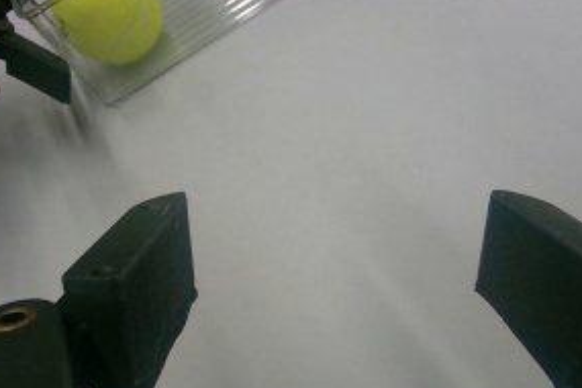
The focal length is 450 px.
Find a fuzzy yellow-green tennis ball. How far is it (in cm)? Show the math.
Pixel: (107, 15)
Endpoints: (58, 25), (160, 25)
Apparent span = 160 - 58 = 102 px
Actual span: about 6.0 cm
Distance from the camera = focal length * actual span / apparent span = 450 * 6.0 / 102 = 26.5 cm
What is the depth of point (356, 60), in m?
0.257
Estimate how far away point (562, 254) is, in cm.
7.8
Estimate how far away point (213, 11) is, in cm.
31.6
